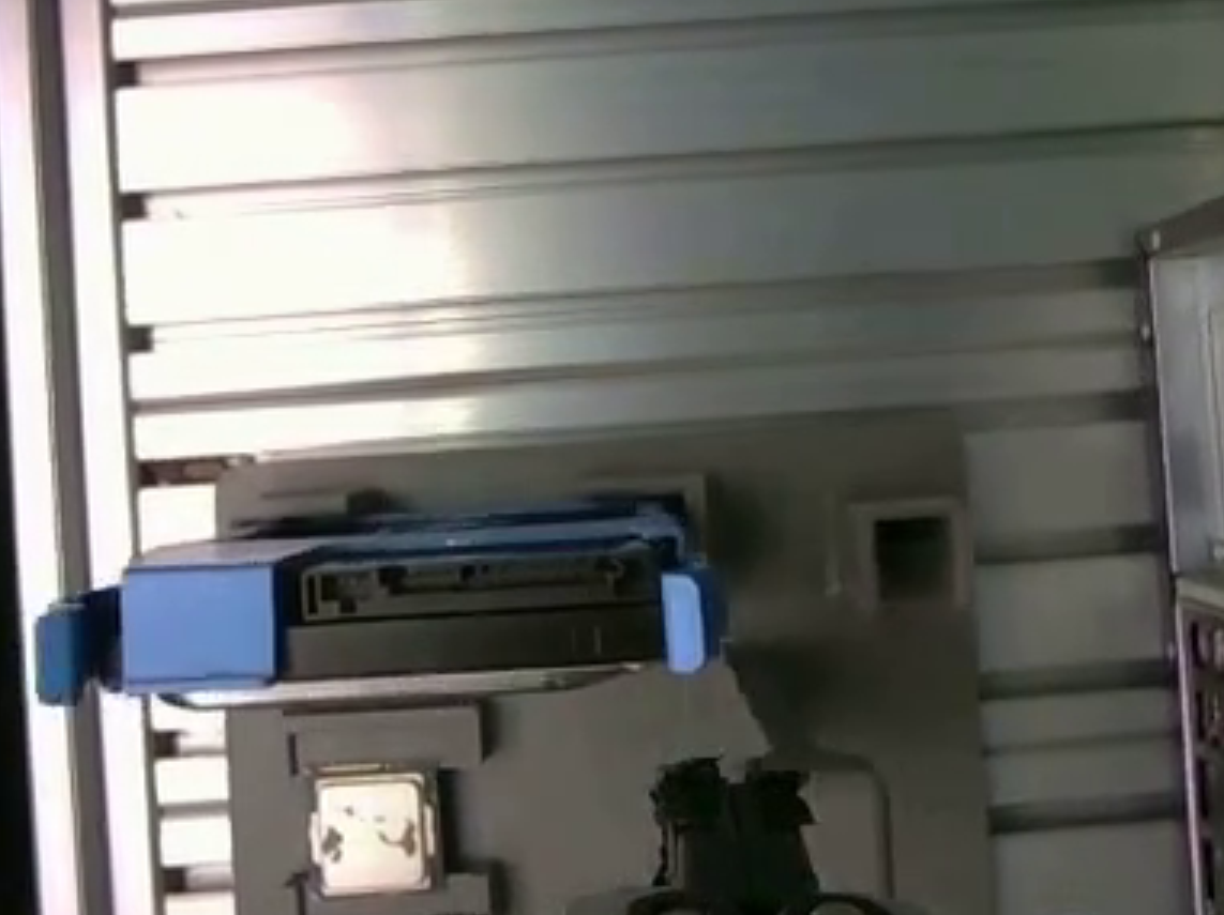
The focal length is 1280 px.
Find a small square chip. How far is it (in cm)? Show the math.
Position in the image: (377, 829)
Endpoints: (310, 833), (438, 833)
Span in the image = 438 − 310 = 128 px
Physical span ≈ 3.5 cm
Depth = focal length × physical span ÷ span in the image = 1280 × 3.5 ÷ 128 = 35.0 cm
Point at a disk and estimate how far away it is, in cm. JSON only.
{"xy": [470, 605], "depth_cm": 21.7}
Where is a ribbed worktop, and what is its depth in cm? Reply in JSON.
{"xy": [740, 72], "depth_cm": 37.5}
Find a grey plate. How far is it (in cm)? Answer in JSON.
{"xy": [901, 714], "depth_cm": 36.5}
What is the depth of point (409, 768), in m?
0.349
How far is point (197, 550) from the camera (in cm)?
24.6
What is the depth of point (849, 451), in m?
0.369
